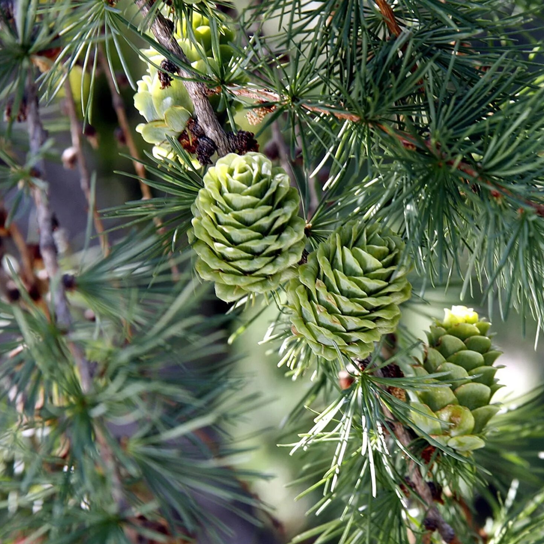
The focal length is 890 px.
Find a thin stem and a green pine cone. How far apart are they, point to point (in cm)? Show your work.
Thin stem: pixel (83, 168), depth ~ 23.3 cm
Green pine cone: pixel (246, 227), depth ~ 16.4 cm
Offset in the image plane ~ 5.8 cm
Depth offset = 23.3 - 16.4 = 6.9 cm
Total distance = sqrt(offset in the image plane**2 + depth offset**2) = sqrt(5.8**2 + 6.9**2) = 9.0 cm
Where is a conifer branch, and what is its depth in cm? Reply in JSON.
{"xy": [60, 286], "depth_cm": 20.0}
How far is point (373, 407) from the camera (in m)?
0.178
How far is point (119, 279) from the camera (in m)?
0.197
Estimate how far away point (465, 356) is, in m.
0.187
